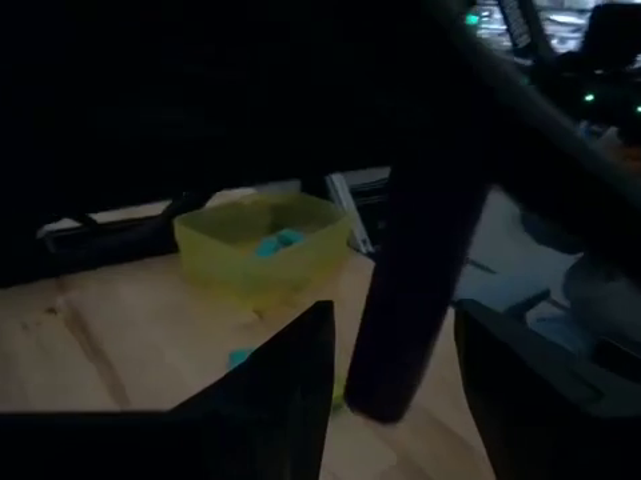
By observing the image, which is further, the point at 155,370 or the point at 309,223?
the point at 309,223

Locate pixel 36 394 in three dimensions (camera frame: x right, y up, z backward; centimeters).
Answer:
(-20.0, -11.0, -32.1)

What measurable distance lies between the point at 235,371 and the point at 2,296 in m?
0.45

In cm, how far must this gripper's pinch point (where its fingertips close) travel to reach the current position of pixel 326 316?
2.3

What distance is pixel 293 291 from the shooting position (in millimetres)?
474

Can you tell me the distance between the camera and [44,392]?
1.058ft

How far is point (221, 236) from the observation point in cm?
52.0

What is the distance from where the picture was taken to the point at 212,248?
43.4cm

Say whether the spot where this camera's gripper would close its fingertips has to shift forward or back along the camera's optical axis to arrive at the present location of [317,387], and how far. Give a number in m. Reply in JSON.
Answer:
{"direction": "back", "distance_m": 0.027}

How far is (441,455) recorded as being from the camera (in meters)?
0.30

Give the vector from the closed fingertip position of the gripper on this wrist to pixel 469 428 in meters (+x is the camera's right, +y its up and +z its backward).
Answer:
(0.096, -0.126, -0.215)

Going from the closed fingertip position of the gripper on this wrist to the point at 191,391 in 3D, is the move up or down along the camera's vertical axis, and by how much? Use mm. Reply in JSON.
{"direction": "down", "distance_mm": 95}

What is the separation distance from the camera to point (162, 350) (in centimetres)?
37.5

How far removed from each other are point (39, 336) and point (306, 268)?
24.5 cm

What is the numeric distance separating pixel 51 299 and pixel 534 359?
1.498ft

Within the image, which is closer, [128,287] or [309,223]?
[128,287]

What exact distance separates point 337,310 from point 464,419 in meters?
0.17

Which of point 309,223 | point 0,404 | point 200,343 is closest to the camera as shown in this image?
point 0,404

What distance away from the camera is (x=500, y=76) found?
0.06 metres

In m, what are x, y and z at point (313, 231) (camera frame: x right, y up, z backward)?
(-0.008, 0.011, -0.570)

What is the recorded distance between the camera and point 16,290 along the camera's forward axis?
43.4 centimetres

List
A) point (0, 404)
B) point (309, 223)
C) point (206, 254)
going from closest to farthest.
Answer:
point (0, 404)
point (206, 254)
point (309, 223)

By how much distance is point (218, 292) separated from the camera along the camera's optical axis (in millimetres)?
458

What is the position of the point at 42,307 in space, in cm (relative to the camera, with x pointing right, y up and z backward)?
(-25.2, -6.1, -41.1)

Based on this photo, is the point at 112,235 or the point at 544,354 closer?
the point at 544,354

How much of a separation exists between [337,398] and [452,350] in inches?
5.61
